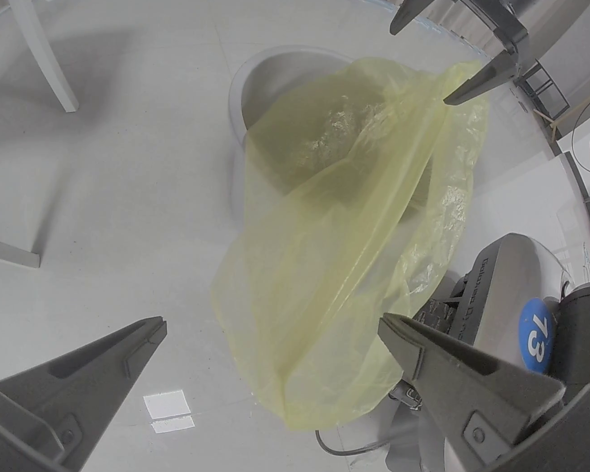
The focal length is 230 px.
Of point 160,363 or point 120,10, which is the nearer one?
point 160,363

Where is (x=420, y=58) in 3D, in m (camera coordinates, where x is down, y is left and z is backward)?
(-0.825, -0.641, -0.874)

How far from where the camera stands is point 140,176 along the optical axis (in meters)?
0.347

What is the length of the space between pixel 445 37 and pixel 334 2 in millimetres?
1166

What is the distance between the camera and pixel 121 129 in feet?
1.155

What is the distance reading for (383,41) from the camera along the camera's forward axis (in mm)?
801

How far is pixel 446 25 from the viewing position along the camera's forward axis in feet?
4.059

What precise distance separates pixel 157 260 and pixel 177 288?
53mm

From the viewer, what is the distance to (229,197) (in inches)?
15.44

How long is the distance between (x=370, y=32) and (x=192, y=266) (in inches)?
45.82

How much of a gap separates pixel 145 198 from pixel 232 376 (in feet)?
1.044

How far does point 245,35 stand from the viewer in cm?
53.2

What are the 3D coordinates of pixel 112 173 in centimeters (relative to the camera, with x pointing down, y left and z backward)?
(-10.5, 32.4, -33.0)

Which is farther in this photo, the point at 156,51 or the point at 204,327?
the point at 156,51

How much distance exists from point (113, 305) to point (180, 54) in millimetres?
593

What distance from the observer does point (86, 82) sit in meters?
0.340

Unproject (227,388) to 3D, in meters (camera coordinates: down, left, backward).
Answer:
(0.232, 0.093, -0.311)

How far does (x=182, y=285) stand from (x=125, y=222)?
0.466 feet

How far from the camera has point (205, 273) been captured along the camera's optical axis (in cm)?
34.7

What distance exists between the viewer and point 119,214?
0.321 metres

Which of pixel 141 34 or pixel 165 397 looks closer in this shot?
pixel 165 397
